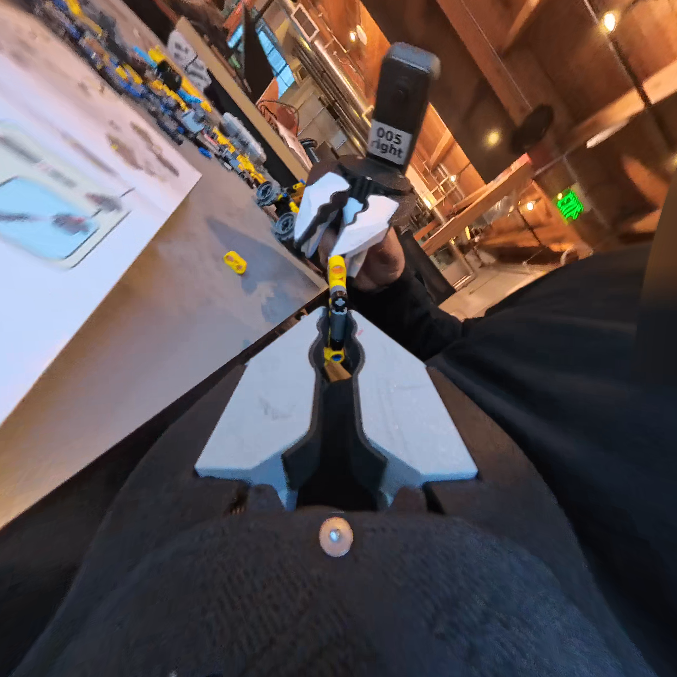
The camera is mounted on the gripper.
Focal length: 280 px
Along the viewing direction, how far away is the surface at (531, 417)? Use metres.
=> Maybe 0.174 m.
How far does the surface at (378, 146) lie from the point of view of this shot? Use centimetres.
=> About 26.9 cm from the camera.
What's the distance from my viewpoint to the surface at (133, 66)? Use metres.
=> 0.287 m.
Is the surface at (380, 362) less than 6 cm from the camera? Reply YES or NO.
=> NO
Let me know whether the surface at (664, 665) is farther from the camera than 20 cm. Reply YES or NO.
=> NO
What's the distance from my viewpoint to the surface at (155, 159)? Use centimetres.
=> Somewhere near 20.0 cm.
